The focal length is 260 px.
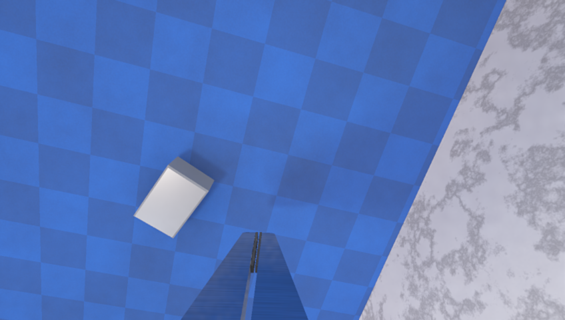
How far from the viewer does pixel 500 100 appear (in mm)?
534

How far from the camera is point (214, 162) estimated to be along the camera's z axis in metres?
0.170

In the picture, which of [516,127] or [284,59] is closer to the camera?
[284,59]

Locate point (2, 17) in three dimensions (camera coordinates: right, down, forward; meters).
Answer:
(-0.150, -0.077, 0.139)

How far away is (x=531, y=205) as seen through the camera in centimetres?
43.2

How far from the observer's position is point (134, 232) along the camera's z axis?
184 millimetres

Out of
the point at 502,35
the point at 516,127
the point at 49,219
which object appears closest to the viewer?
the point at 49,219

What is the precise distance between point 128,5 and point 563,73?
0.624 m

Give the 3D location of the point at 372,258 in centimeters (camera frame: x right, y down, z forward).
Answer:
(7.0, 7.6, 20.0)

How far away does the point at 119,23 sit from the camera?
14.3 centimetres

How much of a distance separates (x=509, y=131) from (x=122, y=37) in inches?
24.96

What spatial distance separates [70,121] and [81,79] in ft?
0.088

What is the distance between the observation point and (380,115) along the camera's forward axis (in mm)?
165

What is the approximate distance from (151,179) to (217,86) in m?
0.076

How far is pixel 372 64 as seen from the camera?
156 mm

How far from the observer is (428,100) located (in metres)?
0.164

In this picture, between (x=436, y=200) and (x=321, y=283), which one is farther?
(x=436, y=200)
